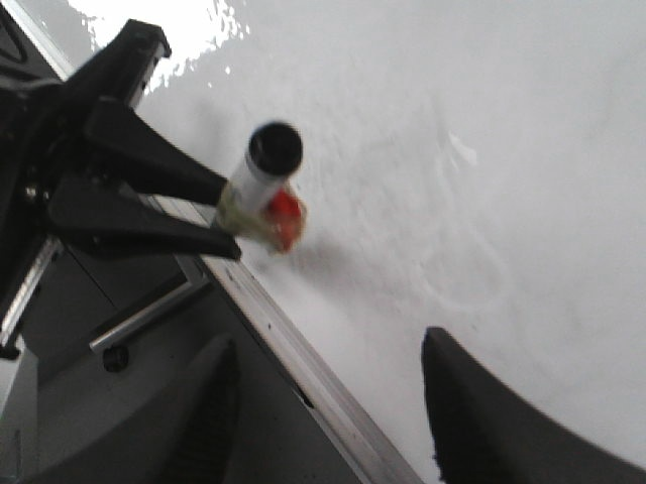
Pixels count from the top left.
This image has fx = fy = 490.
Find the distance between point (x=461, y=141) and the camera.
Roughly 20.9cm.
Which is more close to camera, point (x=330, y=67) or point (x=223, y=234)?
Point (x=223, y=234).
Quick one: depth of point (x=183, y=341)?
Roughly 132.1cm.
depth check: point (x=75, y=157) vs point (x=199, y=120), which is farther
Point (x=199, y=120).
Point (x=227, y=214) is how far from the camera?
Roughly 18.1cm.
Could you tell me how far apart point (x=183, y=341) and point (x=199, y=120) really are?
Roughly 108.0cm.
